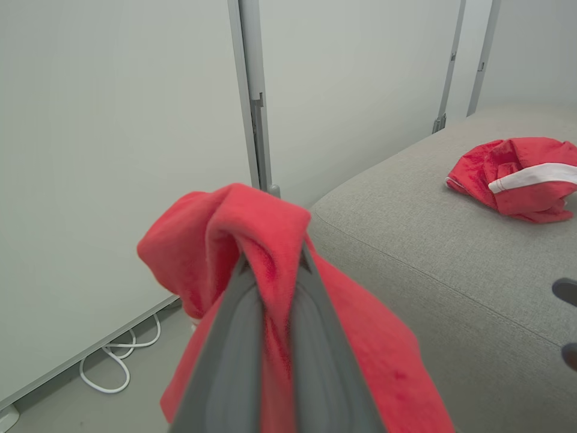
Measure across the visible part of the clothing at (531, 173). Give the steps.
Actual size ≈ 13.1 cm
Opposite edges: (510, 216), (550, 138)
Size in pixels = √((550 − 510)² + (216 − 138)²) = 88 px
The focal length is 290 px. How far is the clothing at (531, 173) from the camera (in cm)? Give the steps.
Distance = focal length × actual size / size in pixels = 290 × 13.1 / 88 = 43.2 cm
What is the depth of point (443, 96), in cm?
137.5
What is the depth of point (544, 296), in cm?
32.9
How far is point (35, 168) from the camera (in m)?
0.458
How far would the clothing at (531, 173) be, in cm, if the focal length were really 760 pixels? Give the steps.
Distance = focal length × actual size / size in pixels = 760 × 13.1 / 88 = 113.1 cm
